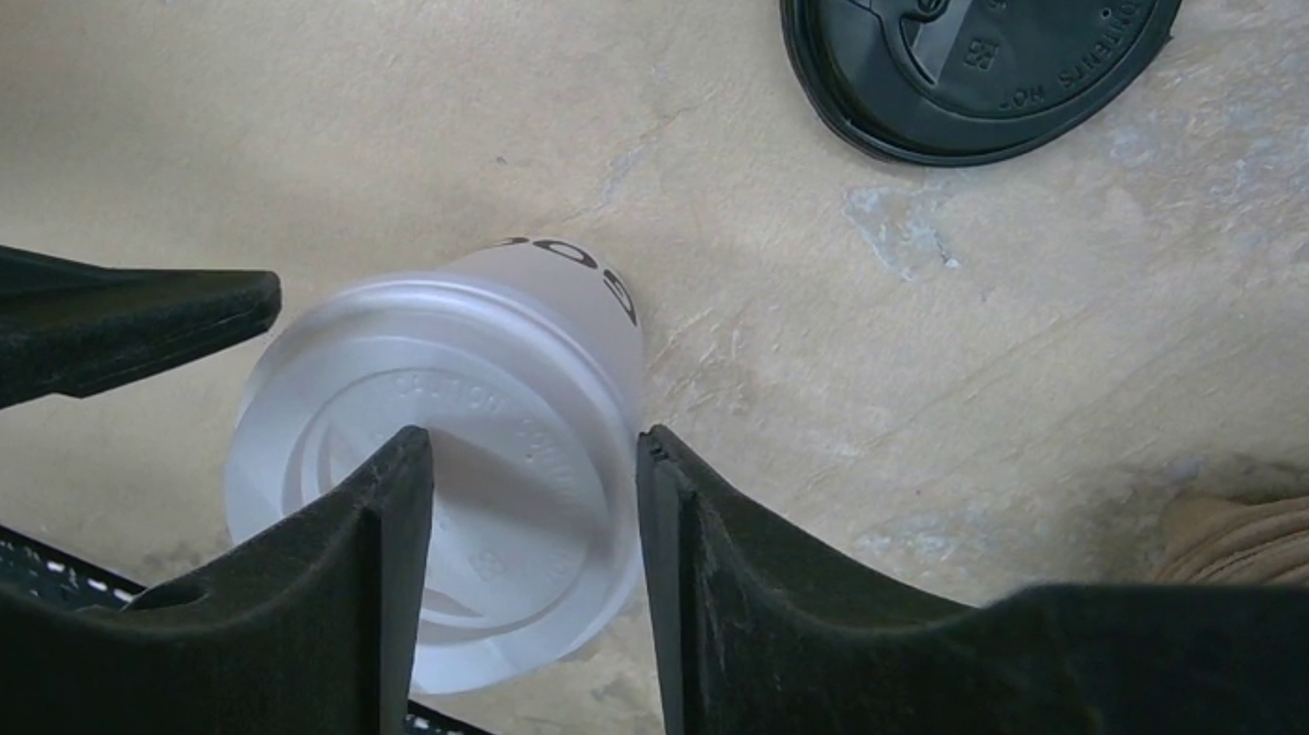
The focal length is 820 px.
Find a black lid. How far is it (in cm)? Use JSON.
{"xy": [990, 8], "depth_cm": 19.0}
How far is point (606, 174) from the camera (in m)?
0.244
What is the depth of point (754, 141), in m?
0.232
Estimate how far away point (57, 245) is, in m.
0.295
